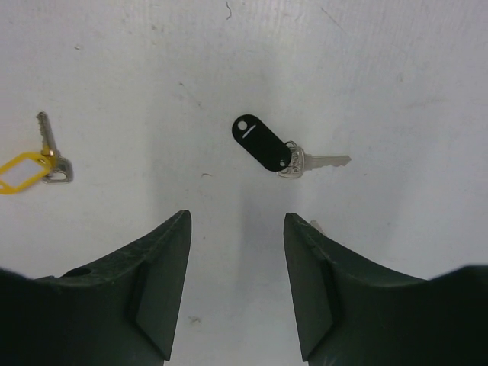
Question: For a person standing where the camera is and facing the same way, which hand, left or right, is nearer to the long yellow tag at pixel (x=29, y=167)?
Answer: Left

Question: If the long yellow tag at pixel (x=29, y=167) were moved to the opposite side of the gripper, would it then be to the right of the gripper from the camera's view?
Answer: Yes

